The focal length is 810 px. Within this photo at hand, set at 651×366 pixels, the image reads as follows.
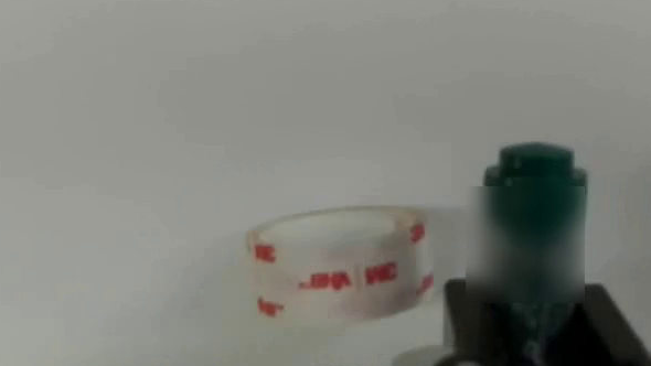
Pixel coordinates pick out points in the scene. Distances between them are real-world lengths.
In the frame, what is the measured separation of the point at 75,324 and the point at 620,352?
0.515ft

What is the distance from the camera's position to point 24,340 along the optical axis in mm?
236

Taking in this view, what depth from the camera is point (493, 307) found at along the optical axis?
15.2cm

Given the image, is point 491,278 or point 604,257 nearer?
point 491,278

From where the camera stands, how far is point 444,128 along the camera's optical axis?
206 millimetres

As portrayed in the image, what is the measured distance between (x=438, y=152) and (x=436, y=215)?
0.017 metres

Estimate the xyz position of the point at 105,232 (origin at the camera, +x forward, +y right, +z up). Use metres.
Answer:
(0.226, -0.060, -0.014)

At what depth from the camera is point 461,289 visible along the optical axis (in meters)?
0.160

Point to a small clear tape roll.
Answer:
[342, 271]

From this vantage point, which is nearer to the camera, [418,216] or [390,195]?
[418,216]

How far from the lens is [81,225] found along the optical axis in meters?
0.226

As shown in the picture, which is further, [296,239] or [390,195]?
[390,195]

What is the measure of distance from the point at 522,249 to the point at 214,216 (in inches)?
3.77

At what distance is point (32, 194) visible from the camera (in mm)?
227

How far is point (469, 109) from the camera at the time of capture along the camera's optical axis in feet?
0.669

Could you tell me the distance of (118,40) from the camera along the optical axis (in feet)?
0.706

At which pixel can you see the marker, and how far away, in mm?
(536, 206), 151 mm

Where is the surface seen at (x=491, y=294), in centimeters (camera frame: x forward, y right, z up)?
(15.5, 3.2, -2.2)

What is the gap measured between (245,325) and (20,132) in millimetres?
79
